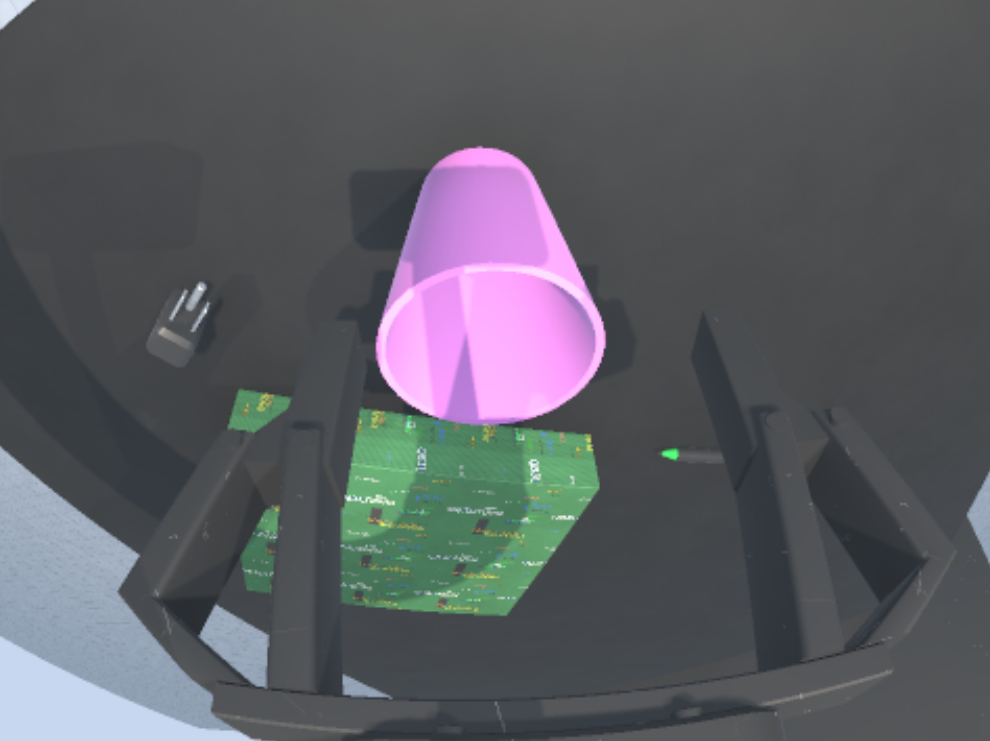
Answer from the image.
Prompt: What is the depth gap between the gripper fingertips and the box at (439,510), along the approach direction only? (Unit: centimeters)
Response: 9.8 cm forward.

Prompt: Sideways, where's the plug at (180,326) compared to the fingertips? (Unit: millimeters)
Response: Something like 162 mm to the left.

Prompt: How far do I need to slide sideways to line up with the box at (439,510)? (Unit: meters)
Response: 0.038 m to the left, more or less.

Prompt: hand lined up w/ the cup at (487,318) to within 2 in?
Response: no

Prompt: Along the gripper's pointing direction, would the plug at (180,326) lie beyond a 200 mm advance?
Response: no

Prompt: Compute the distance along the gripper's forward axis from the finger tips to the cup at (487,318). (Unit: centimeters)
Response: Looks like 9.1 cm.

